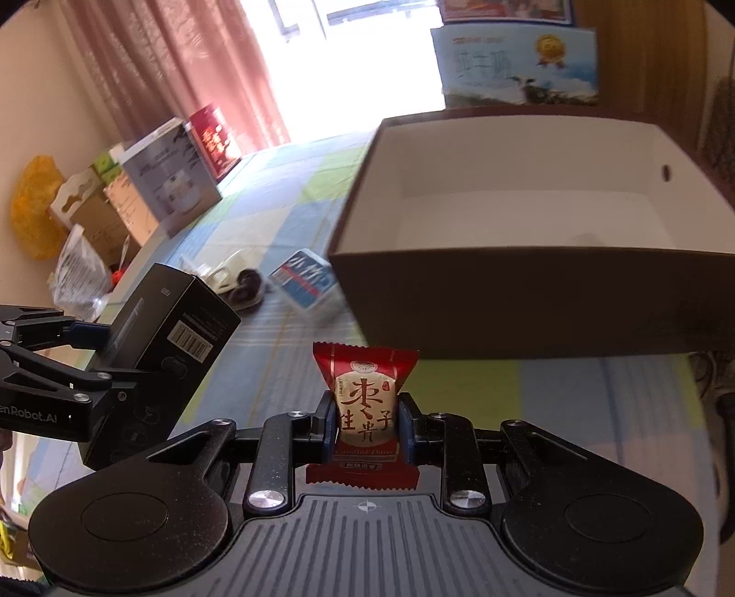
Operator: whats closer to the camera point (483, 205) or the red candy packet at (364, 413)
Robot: red candy packet at (364, 413)
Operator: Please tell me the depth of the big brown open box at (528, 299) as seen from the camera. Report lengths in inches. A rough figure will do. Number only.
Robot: 8
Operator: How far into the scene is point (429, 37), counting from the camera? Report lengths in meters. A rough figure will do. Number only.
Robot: 0.42
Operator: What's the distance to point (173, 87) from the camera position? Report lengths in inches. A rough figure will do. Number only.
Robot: 47
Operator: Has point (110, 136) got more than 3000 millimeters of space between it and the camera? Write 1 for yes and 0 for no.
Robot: 0
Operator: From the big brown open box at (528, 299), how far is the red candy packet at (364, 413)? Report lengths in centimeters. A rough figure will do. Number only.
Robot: 13
